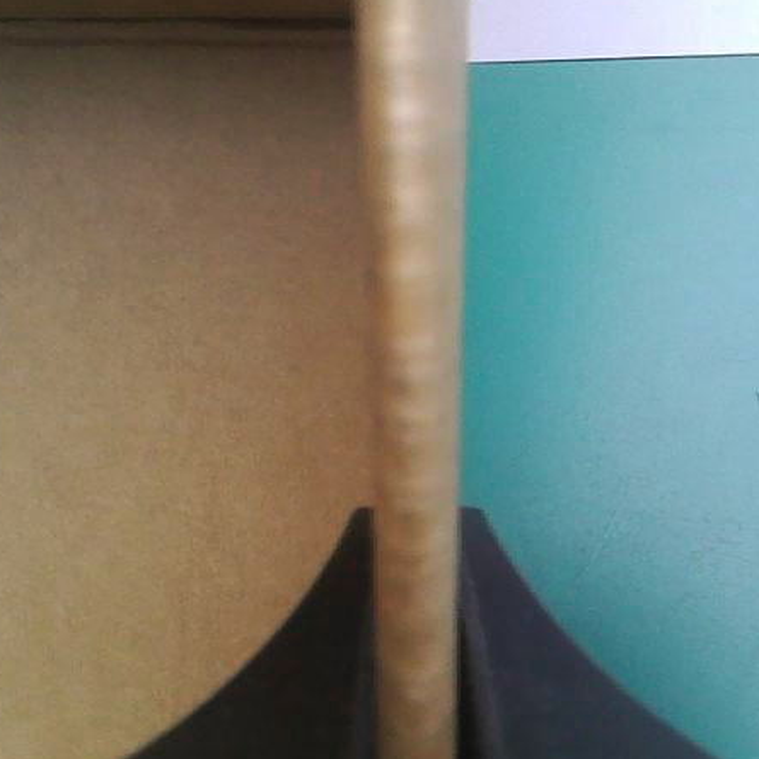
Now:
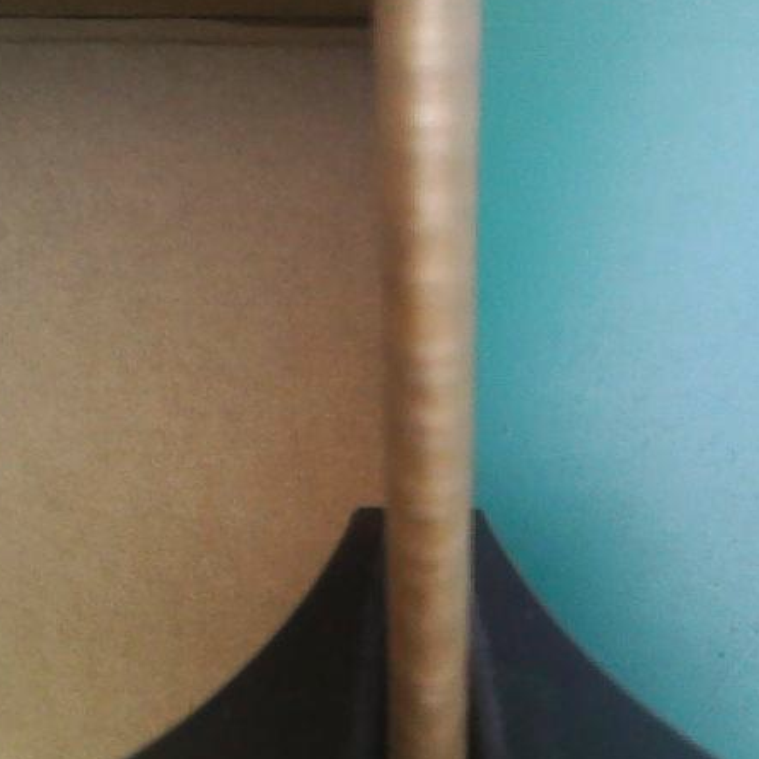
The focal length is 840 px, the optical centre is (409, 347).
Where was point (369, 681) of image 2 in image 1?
on the gripper
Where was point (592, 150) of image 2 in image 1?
[481, 214]
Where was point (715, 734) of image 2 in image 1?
[580, 602]
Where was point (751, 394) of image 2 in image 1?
[594, 371]
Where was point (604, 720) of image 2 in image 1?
on the gripper
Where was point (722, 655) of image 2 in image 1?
[583, 550]
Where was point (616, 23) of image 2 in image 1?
[493, 122]
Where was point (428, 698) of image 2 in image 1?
moved
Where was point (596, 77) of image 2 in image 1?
[481, 162]
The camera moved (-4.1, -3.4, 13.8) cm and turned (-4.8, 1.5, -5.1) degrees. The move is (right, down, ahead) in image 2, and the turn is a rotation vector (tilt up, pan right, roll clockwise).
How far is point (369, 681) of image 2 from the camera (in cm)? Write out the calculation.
Match in image 1: it moves with the camera, so can't triangulate
Depth by eye ≈ 7.7 cm
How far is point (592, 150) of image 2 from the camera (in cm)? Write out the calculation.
Match in image 1: (481, 214)
Lens distortion: small
With the camera's turn undone = (481, 214) rotated by (4.8, -1.5, 5.1) degrees = (475, 147)
Disparity in x = 475 − 592 = -117 px
Pixels from centre = 475 − 409 = 66 px
Depth = (focal length × move right − pixels from centre × move ahead) ÷ disparity = (840 × (-4.1) − 66 × 13.8) ÷ (-117) = (-3444 − 910.8) ÷ (-117) = -4354.8 ÷ (-117) = 37.2 cm
